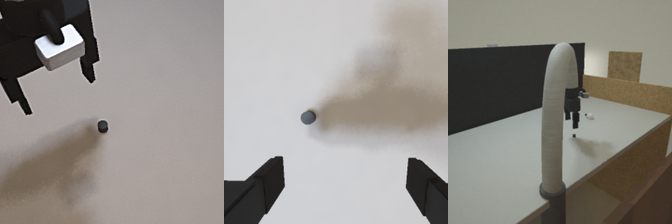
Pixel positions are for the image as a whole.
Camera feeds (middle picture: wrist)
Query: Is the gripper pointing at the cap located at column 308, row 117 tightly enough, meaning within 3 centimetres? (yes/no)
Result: No
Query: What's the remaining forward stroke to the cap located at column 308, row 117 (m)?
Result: Around 0.088 metres
